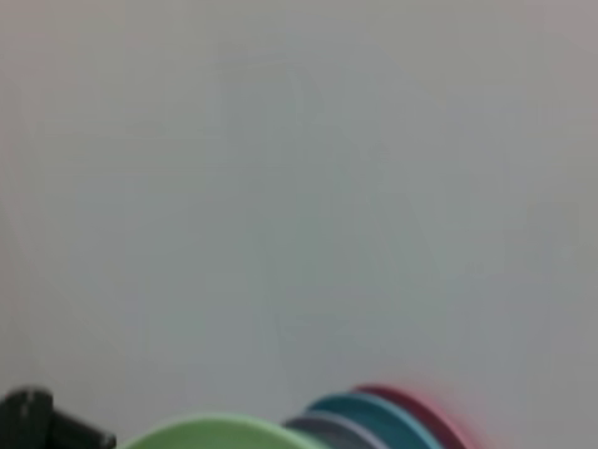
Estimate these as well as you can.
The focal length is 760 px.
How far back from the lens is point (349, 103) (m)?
~0.470 meters

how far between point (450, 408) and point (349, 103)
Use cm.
~20.8 centimeters

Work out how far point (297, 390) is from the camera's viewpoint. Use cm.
~58.1 centimeters

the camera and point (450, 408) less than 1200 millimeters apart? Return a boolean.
True

